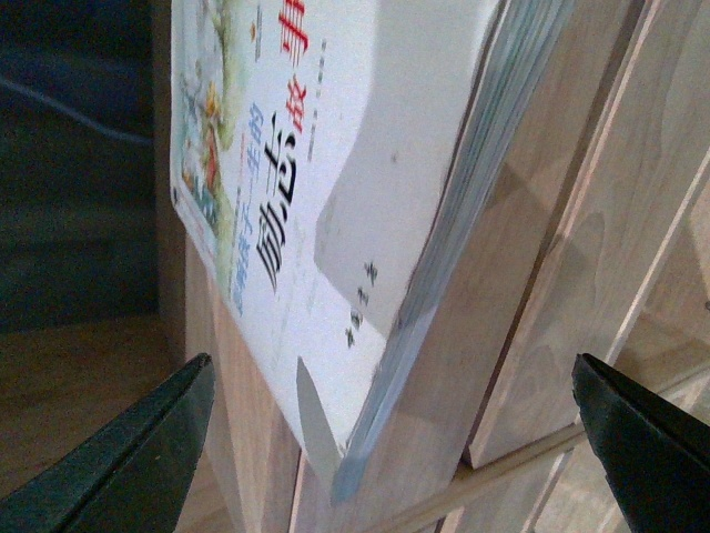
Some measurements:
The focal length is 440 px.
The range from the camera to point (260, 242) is 15.3 cm.
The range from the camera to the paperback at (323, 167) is 11.2 cm.
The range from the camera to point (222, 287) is 20.0 cm.
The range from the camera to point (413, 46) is 8.0 cm.
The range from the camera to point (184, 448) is 8.6 cm.
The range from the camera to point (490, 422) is 31.4 cm.
